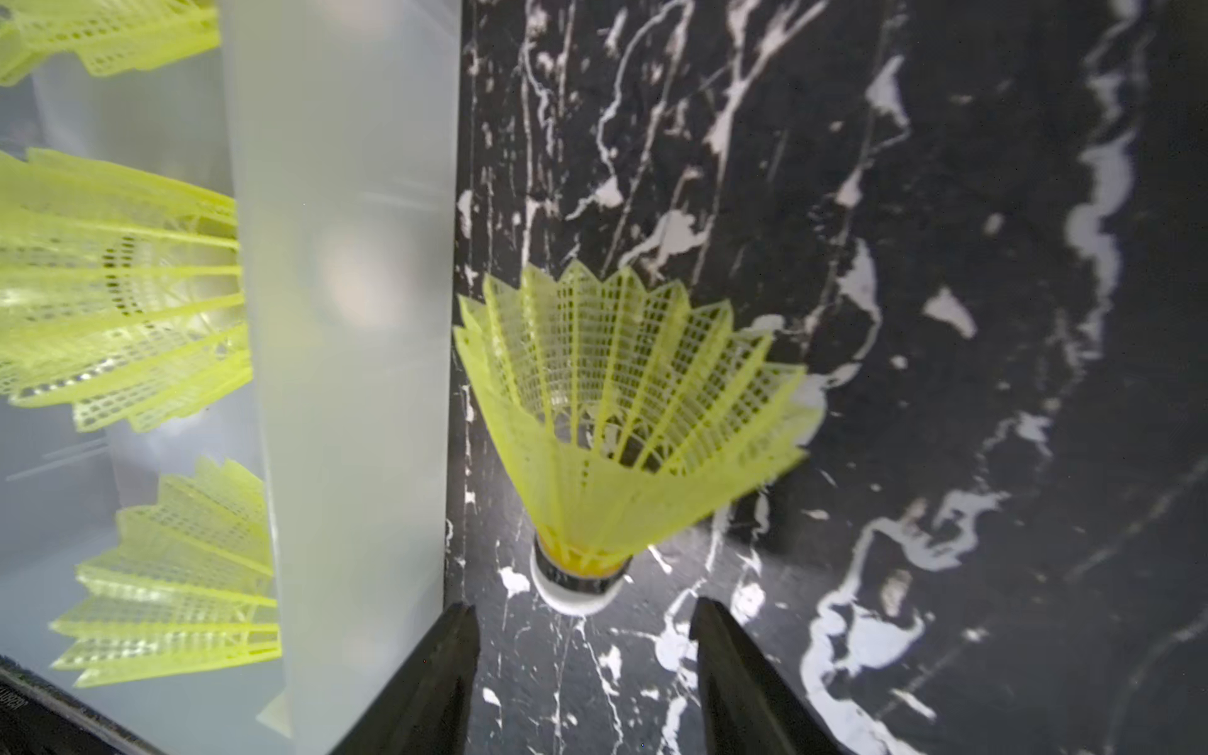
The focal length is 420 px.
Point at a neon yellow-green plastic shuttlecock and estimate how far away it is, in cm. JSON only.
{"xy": [178, 611], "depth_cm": 11.1}
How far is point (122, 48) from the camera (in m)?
0.097
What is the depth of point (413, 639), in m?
0.140
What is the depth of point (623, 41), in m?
0.094
